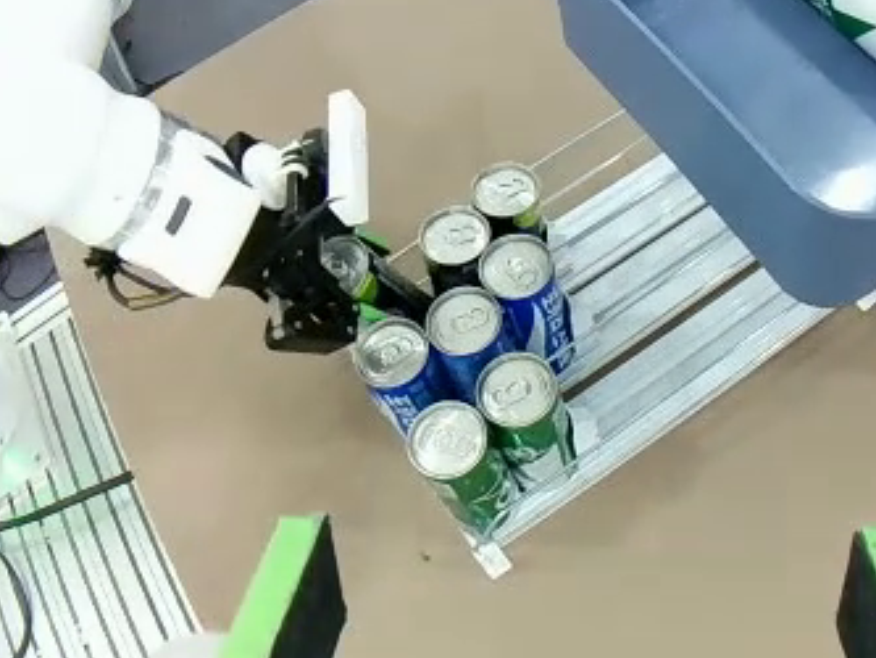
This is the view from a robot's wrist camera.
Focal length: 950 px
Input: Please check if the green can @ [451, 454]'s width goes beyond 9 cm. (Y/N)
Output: N
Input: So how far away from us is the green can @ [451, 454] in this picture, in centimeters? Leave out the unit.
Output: 57.8
